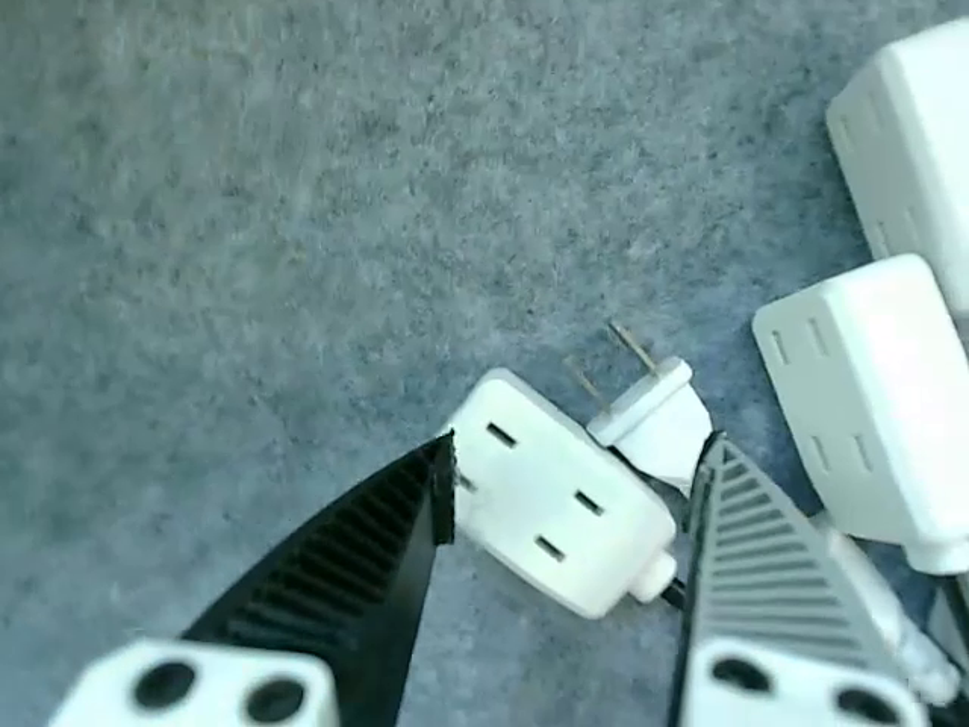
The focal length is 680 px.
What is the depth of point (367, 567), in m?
0.098
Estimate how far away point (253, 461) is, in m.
0.156
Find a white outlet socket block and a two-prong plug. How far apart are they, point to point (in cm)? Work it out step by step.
White outlet socket block: pixel (557, 508), depth ≈ 13.7 cm
Two-prong plug: pixel (647, 405), depth ≈ 13.9 cm
Difference in the image plane ≈ 2.7 cm
Depth difference = 13.9 − 13.7 = 0.2 cm
Distance = √(difference in the image plane² + depth difference²) = √(2.7² + 0.2²) = 2.7 cm
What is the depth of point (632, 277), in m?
0.149
